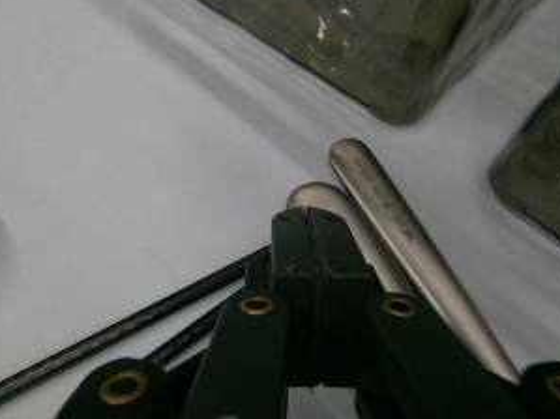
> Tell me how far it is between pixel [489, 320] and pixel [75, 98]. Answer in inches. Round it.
It's about 6 in.
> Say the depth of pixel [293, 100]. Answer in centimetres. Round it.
It's roughly 14 cm from the lens.
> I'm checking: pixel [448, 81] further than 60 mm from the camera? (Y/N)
Y
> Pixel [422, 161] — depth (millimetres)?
About 126 mm.
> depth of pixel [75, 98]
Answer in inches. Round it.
Somewhere near 6 in.
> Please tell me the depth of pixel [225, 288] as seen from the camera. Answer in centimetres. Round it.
Looks like 11 cm.
